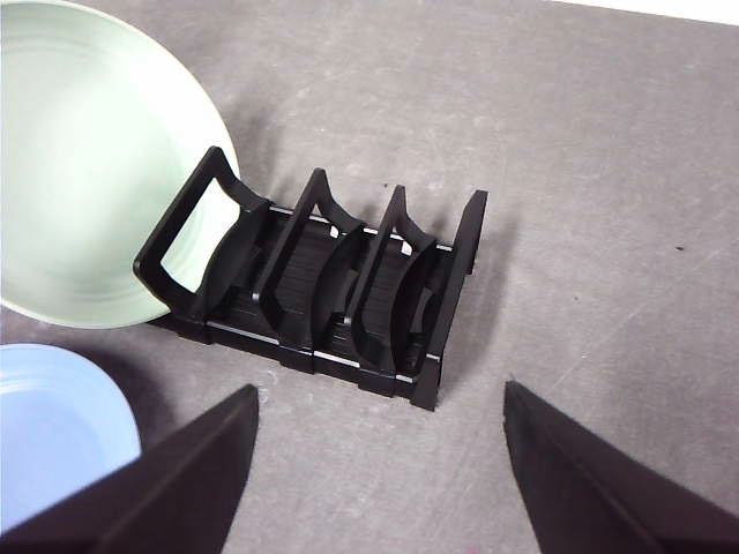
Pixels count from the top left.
The blue plate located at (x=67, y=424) — how much sideways and how much up or down to line up?
=> left 197 mm, then down 135 mm
How far is the black rack located at (x=329, y=294) beyond where the jaws currently end, along the gripper axis?
=> 223 mm
Must the jaws be moved left so they line up with the black rack located at (x=329, y=294)?
=> yes
Suppose you drive the end effector forward by 300 mm. Would you still come up short of the blue plate?
=> no
